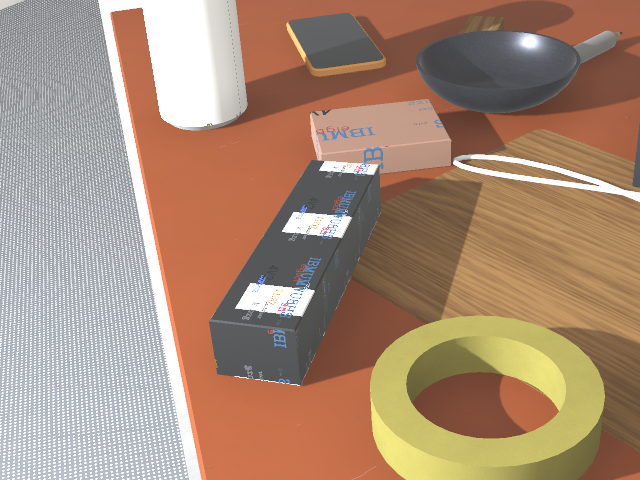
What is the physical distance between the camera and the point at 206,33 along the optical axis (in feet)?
2.47

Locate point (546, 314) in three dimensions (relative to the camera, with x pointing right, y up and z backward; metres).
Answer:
(0.129, -0.042, -0.555)

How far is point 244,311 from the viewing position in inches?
20.20

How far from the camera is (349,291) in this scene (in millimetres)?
588

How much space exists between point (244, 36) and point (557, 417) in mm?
637

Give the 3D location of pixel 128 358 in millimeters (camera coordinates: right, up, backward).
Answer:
(-396, -245, -2023)

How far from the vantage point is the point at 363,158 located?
2.310 ft

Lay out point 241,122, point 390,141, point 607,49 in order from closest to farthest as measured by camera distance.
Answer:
point 390,141 → point 241,122 → point 607,49

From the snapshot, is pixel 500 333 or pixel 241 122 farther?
pixel 241 122

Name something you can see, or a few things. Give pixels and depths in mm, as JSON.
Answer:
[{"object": "box", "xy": [383, 136], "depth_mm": 716}]

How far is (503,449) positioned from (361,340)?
13.3 centimetres

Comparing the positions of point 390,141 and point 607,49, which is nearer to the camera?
point 390,141

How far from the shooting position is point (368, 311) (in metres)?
0.57

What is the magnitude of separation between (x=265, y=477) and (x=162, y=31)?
1.354 feet

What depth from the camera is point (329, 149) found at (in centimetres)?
70.3

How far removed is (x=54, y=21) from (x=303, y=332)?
12.214 feet

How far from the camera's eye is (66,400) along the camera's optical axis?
1922 mm

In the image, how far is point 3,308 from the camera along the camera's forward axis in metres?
2.21
